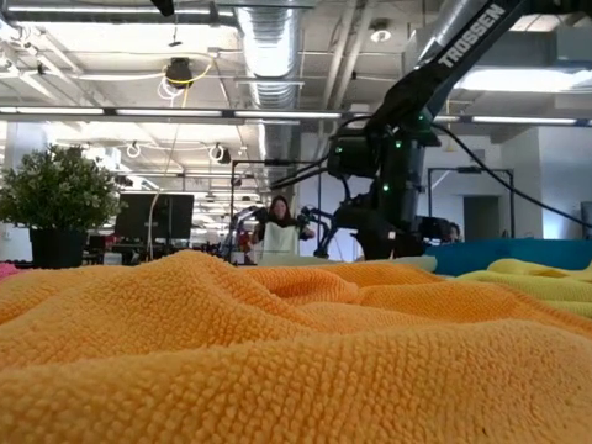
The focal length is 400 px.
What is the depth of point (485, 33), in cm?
50.2
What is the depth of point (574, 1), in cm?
49.6
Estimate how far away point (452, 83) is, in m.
0.54
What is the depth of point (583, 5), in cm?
48.1
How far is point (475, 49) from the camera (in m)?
0.51
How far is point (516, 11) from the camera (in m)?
0.49
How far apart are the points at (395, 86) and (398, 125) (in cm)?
5.2
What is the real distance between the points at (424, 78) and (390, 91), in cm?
4.6
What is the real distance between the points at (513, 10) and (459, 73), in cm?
8.8
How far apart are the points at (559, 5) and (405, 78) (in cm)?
20.5
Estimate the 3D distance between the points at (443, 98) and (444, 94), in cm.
0.6
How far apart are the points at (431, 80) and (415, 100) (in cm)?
3.2
